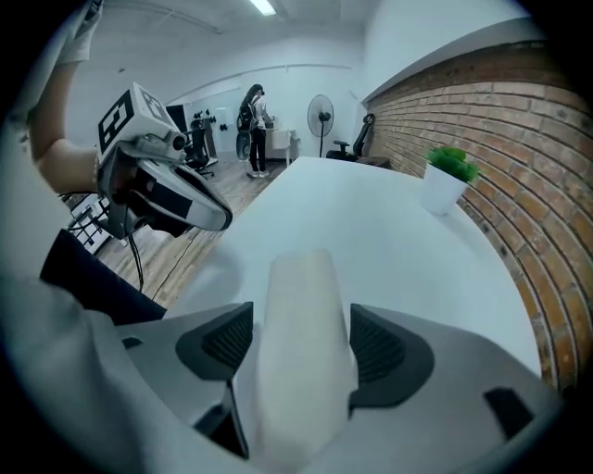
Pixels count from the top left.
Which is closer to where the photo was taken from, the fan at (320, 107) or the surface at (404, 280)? The surface at (404, 280).
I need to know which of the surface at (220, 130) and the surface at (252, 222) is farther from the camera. The surface at (220, 130).
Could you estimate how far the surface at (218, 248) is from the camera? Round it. Around 17cm.
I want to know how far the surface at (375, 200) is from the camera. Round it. Around 28cm.
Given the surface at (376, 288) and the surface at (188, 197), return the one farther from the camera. The surface at (376, 288).
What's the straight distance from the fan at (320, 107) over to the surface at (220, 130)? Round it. Around 271cm.
